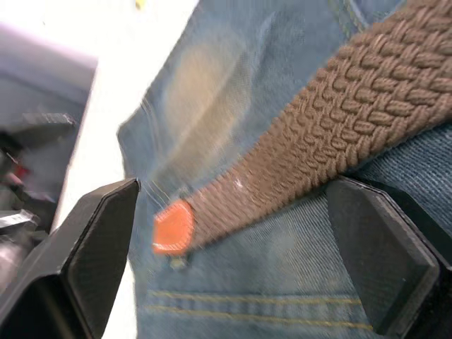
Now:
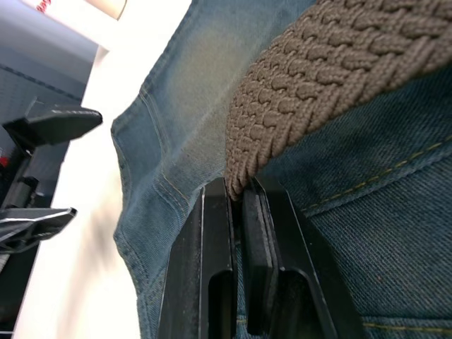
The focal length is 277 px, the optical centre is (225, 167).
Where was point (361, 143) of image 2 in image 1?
moved
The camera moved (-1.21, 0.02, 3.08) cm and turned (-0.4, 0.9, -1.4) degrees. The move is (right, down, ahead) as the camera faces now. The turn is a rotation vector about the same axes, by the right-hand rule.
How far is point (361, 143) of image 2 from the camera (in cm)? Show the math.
Same point in image 1: it moved, so can't triangulate
Depth ≈ 8.9 cm
